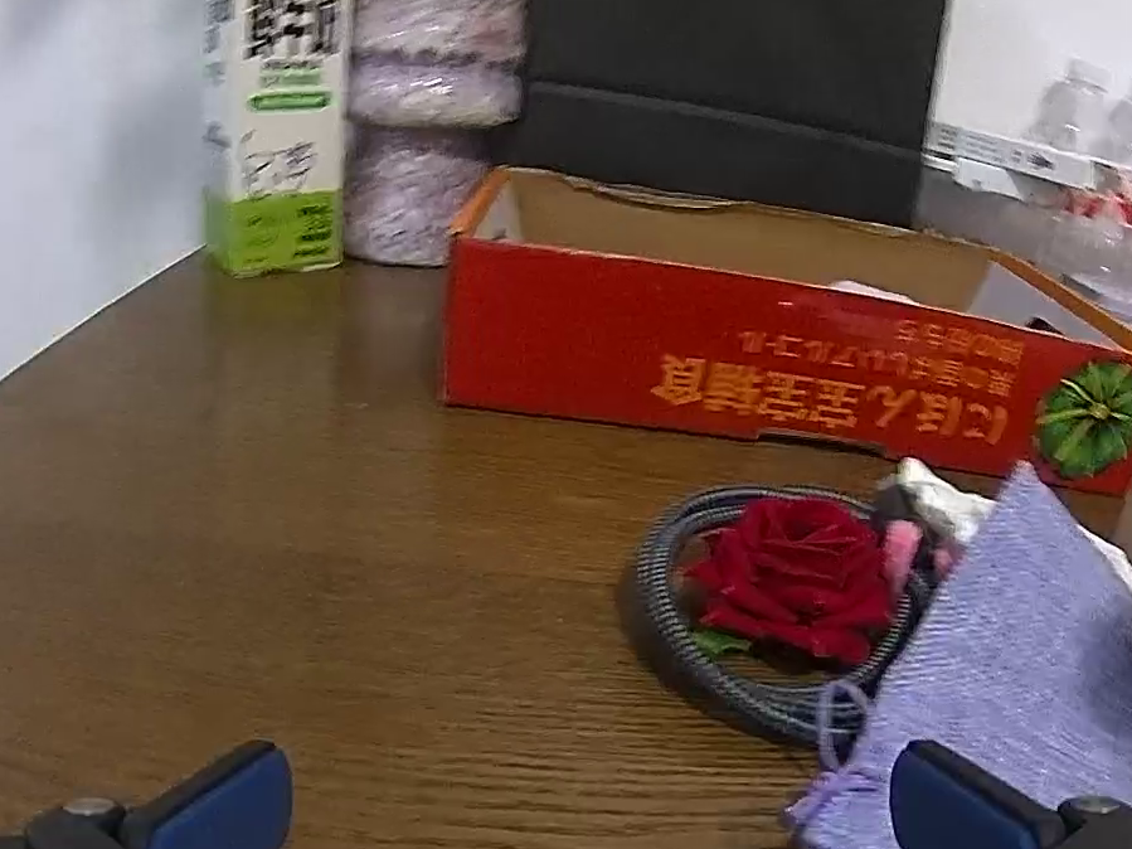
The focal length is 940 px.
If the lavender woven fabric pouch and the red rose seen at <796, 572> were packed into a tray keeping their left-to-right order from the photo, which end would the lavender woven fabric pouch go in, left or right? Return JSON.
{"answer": "right"}
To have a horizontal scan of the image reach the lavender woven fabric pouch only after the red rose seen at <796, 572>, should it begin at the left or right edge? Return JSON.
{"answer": "left"}
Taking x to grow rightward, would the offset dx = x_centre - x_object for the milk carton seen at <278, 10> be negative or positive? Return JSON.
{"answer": "positive"}
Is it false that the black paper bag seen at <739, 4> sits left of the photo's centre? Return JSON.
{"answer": "yes"}
